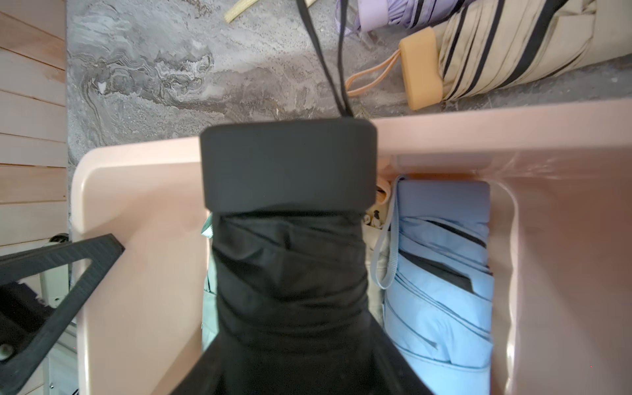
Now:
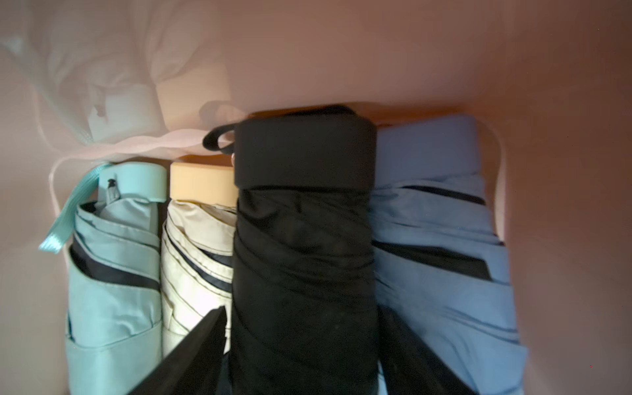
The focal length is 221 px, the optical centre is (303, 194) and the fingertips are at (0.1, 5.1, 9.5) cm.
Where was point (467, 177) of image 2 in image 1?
[474, 224]
